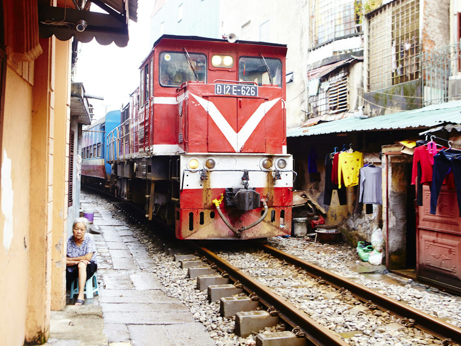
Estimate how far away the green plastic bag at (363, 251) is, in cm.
789.1
